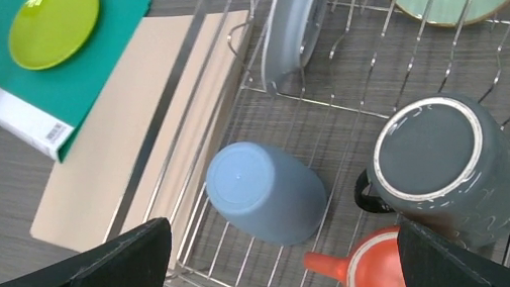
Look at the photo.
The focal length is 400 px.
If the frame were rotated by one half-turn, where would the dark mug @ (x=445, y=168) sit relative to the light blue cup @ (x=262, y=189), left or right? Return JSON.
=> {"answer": "left"}
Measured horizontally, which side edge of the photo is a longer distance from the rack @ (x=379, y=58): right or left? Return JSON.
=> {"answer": "left"}
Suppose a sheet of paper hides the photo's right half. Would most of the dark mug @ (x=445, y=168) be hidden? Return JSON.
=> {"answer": "yes"}
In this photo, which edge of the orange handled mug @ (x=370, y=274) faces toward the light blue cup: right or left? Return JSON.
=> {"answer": "left"}
